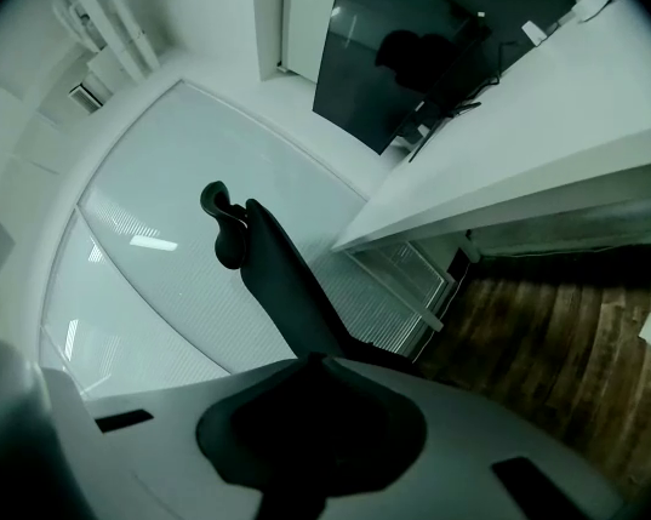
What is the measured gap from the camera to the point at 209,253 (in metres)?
0.824

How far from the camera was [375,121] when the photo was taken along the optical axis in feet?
2.007

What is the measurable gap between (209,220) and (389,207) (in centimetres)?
85.4

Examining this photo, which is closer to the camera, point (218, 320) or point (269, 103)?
point (218, 320)

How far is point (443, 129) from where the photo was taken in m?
0.479

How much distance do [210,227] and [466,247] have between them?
1.445m

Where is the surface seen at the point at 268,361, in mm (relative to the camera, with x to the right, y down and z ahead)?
(-288, 522, 841)

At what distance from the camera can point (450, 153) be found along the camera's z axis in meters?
0.299

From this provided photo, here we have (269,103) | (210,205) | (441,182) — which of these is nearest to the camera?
(441,182)

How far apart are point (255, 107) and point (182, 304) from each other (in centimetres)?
121.7

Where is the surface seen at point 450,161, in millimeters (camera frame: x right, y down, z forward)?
(224, -176, 274)

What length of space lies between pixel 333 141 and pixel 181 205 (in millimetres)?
917

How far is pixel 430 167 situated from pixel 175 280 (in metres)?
1.135

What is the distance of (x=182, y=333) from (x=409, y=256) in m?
1.315

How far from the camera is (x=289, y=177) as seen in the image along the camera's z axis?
92.1 centimetres

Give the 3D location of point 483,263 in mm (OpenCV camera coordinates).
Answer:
(934, 16, 911)

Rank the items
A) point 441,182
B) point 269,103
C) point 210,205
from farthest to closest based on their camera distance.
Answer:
point 269,103, point 210,205, point 441,182

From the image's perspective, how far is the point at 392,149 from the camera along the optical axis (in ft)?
3.271

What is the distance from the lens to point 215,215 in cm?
35.2

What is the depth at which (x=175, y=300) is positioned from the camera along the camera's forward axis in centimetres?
77.4

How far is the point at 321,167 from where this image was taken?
95.3cm

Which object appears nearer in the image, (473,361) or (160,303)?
(473,361)

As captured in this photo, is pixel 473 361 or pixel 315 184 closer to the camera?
pixel 473 361
